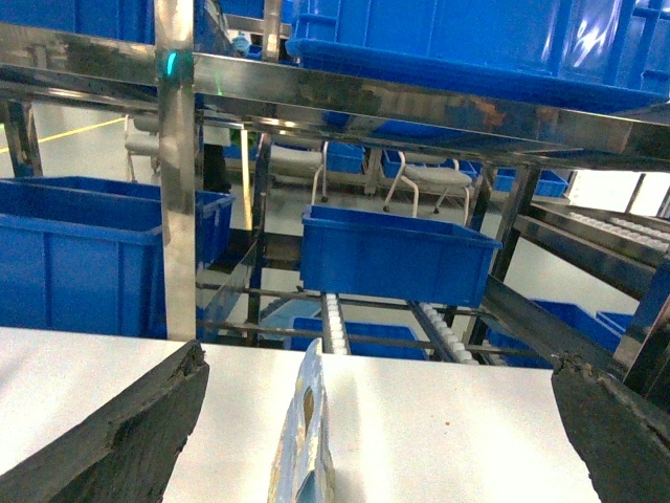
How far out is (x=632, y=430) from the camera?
0.077 m

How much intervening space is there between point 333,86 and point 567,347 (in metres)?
0.665

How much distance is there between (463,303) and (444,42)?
2.350 ft

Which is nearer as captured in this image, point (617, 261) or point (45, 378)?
point (45, 378)

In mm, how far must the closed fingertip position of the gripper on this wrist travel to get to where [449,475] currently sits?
387

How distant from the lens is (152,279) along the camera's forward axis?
618 millimetres

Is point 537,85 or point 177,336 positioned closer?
point 537,85

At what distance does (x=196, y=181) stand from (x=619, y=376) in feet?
2.190

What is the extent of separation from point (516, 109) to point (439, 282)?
1.990 feet

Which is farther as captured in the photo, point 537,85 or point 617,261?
point 617,261

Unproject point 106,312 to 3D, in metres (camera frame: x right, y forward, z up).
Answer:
(-0.340, 0.605, -0.074)

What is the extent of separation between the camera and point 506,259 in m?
1.240

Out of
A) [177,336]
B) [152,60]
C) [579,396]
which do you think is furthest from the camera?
[177,336]

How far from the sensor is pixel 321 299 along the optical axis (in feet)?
3.290

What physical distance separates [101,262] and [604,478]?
0.633 metres

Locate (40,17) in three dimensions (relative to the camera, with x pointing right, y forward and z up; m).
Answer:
(-0.462, 0.644, 0.375)

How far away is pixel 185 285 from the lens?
51.8 cm

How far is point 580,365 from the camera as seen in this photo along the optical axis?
9.3 cm

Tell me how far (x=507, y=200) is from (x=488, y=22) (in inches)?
33.54

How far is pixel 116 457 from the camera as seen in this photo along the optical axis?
0.068m

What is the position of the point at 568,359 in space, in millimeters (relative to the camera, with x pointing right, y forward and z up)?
(53, 97, -23)

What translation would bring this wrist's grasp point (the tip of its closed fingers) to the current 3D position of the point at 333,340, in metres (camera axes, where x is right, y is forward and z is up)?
(-0.024, 0.643, -0.116)

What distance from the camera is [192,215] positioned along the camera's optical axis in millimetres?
485

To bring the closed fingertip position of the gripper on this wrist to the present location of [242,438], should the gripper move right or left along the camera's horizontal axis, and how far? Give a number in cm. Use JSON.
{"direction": "left", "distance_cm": 11.2}

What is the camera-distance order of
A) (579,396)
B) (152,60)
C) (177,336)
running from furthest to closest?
1. (177,336)
2. (152,60)
3. (579,396)

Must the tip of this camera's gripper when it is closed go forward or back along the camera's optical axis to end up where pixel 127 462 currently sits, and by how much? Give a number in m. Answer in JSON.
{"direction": "back", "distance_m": 0.030}

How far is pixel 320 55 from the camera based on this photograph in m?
0.420
